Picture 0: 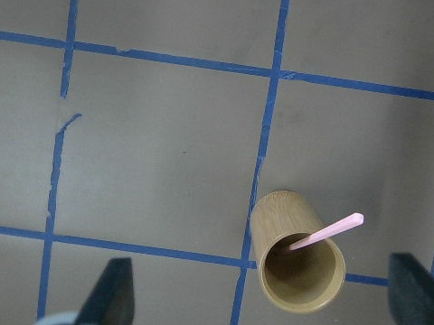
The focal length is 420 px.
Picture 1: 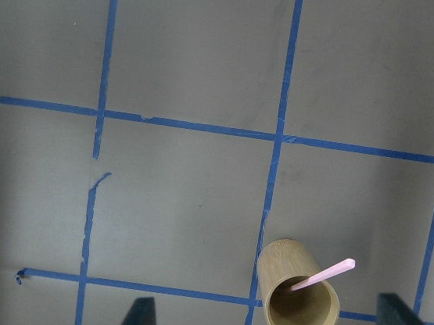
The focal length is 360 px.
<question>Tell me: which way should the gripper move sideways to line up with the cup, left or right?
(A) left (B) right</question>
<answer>(B)</answer>
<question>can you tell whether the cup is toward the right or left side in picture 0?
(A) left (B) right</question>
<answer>(B)</answer>
